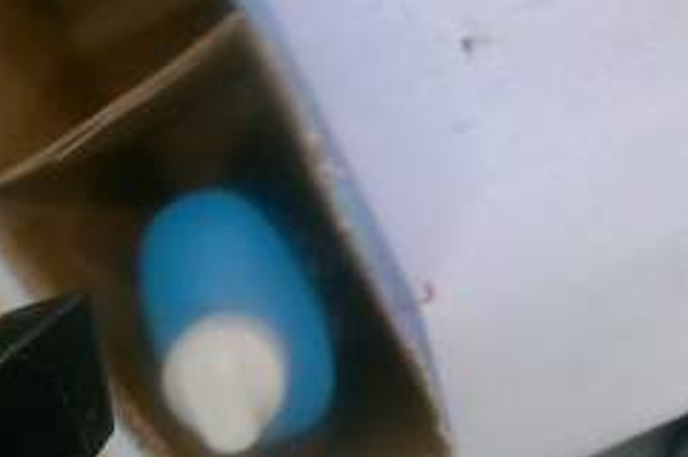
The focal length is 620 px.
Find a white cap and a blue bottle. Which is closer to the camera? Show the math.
White cap: pixel (224, 364), depth ≈ 15.7 cm
Blue bottle: pixel (232, 301), depth ≈ 18.1 cm
Depths: 15.7 < 18.1
Closer: white cap
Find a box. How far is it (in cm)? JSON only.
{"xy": [78, 72], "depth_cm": 30.1}
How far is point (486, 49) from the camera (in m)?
0.32
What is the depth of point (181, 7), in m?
0.31
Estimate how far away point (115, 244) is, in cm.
24.9
